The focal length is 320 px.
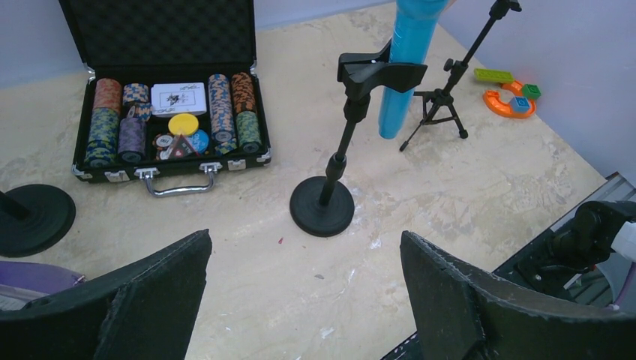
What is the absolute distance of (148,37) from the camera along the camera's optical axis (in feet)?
1.86

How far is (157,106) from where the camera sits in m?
0.57

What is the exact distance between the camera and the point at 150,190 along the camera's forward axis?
500mm

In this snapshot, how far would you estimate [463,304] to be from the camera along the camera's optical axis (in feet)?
0.28

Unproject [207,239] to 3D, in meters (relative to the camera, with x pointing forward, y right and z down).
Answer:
(0.141, -0.051, 0.025)

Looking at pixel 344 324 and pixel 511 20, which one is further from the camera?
pixel 511 20

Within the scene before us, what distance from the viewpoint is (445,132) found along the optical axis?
693 millimetres

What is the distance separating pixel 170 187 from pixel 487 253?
55.2 centimetres

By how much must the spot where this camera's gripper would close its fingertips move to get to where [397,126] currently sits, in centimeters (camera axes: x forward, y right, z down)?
(24.1, 9.7, -9.2)

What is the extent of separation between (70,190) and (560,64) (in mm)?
995

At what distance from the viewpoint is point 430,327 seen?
10.8 cm

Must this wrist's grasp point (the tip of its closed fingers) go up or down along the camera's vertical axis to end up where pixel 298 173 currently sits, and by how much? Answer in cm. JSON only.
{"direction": "up", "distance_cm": 4.1}

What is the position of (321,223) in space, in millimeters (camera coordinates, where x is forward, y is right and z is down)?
(523, -3, 66)

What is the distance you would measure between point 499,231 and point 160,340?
2.034ft

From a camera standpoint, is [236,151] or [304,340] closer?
[304,340]

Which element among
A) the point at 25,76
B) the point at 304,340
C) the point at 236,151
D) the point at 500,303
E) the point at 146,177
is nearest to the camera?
the point at 500,303

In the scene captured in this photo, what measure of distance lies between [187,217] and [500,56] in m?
0.84

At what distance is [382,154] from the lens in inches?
24.90

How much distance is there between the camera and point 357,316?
0.47 meters

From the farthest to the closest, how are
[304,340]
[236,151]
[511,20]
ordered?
[511,20] > [236,151] > [304,340]

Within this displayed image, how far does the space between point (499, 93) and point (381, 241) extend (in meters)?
0.52

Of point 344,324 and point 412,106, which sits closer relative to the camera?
point 344,324

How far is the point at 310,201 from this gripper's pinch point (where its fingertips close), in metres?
0.39

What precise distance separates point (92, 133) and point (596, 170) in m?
1.00

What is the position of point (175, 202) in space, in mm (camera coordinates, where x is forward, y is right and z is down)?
(514, -237, 31)

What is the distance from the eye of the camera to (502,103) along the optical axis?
29.59 inches

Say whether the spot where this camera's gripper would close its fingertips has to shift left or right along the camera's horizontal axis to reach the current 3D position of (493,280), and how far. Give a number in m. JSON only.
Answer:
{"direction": "right", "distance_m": 0.055}
